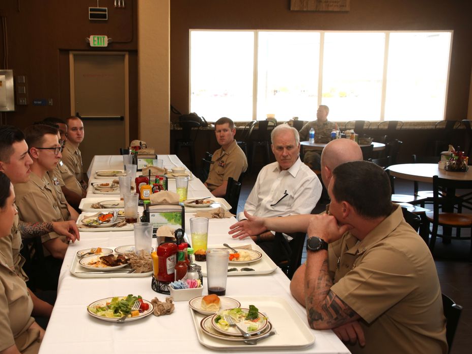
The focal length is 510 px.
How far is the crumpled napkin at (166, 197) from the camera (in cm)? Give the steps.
Endpoints: (150, 197), (179, 197)
Physical size ~ 15.9 cm
Size in the image = 179 - 150 = 29 px
Depth = focal length * physical size / size in the image = 510 * 15.9 / 29 = 279.6 cm
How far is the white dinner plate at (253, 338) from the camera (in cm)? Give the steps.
Endpoints: (199, 325), (275, 333)
Physical size ~ 23.0 cm
Size in the image = sqrt((275 - 199)**2 + (333 - 325)**2) = 76 px
Depth = focal length * physical size / size in the image = 510 * 23.0 / 76 = 154.3 cm
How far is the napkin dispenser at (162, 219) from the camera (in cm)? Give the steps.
Endpoints: (142, 220), (185, 220)
Physical size ~ 21.3 cm
Size in the image = 185 - 142 = 43 px
Depth = focal length * physical size / size in the image = 510 * 21.3 / 43 = 252.6 cm
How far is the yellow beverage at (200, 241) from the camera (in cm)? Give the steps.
Endpoints: (195, 233), (195, 252)
Physical size ~ 8.6 cm
Size in the image = 252 - 233 = 19 px
Depth = focal length * physical size / size in the image = 510 * 8.6 / 19 = 230.8 cm
